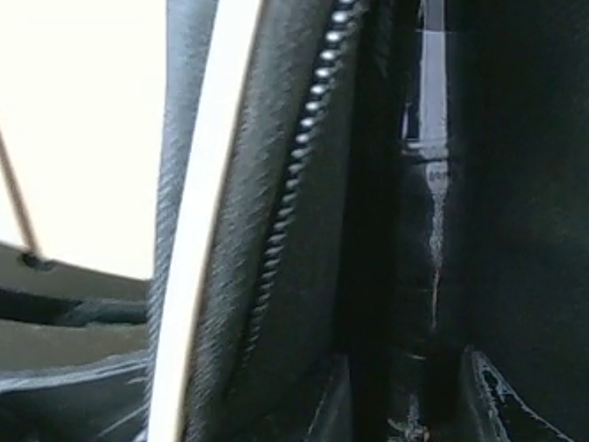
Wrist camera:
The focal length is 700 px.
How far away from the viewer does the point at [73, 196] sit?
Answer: About 376 mm.
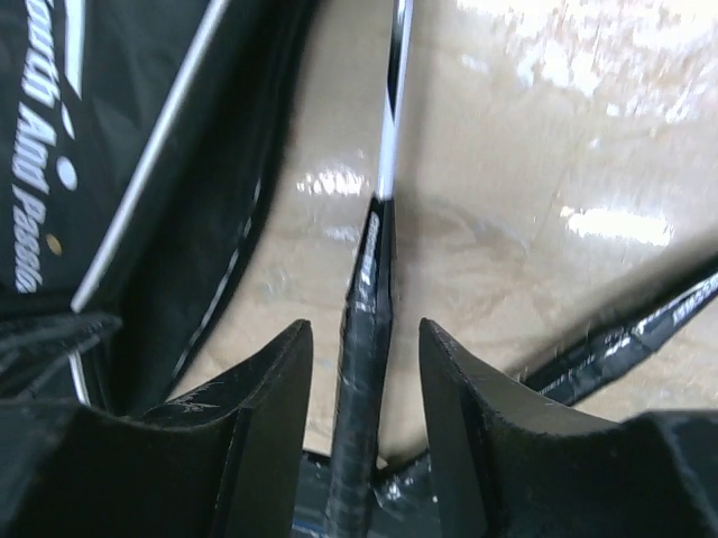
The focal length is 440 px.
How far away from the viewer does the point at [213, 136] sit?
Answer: About 195 mm.
